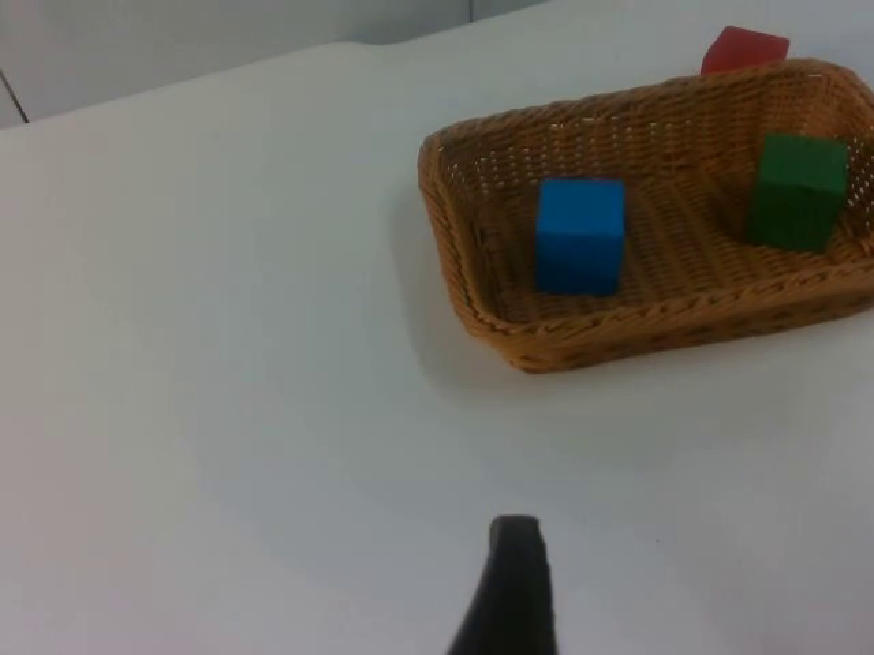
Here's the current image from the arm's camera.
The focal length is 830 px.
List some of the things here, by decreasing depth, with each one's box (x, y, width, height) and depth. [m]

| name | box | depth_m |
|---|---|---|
| red cube | [701, 26, 88, 48] | 0.609 |
| brown wicker basket | [419, 60, 455, 313] | 0.577 |
| green cube | [746, 134, 102, 118] | 0.493 |
| blue cube | [535, 179, 90, 117] | 0.480 |

